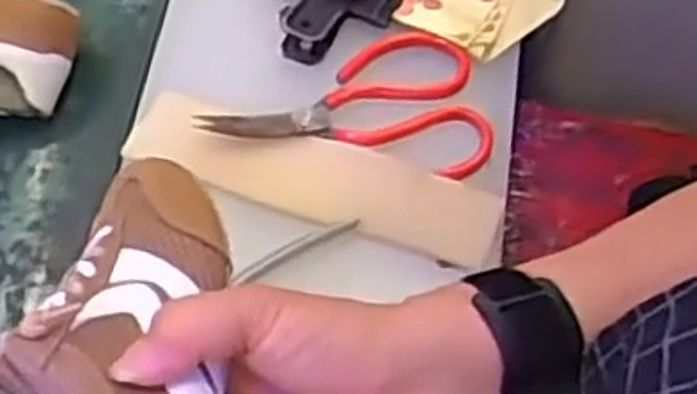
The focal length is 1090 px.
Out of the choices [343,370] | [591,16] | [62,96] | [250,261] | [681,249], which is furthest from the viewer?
[591,16]

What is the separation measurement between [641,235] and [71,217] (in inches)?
16.04

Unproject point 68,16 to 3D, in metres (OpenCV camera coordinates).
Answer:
(-0.197, -0.127, 0.757)

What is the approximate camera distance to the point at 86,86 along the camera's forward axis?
2.555ft

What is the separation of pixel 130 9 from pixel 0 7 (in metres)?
0.11

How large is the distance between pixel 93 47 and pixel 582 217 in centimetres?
46.7

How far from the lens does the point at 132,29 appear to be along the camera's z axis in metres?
0.80

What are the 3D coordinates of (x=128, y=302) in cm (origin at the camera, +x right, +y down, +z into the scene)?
(-8.5, 4.1, 41.7)

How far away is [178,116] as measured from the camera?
2.288 feet

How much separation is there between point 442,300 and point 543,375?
0.05 meters

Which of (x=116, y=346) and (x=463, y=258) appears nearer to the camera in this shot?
(x=116, y=346)

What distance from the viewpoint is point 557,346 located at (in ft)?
1.37

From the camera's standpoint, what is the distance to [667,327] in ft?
1.05

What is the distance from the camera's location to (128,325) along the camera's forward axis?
0.41 meters

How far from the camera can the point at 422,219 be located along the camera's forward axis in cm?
67.8

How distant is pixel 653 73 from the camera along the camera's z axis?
100.1 centimetres

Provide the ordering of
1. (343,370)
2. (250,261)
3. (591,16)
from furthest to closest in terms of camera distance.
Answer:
(591,16) > (250,261) > (343,370)

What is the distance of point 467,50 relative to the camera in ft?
2.42

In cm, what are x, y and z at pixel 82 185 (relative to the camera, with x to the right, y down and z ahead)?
(-18.2, -0.8, 73.7)

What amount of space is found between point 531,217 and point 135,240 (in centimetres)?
60.7

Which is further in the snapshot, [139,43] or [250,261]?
[139,43]

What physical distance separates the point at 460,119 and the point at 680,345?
0.41m
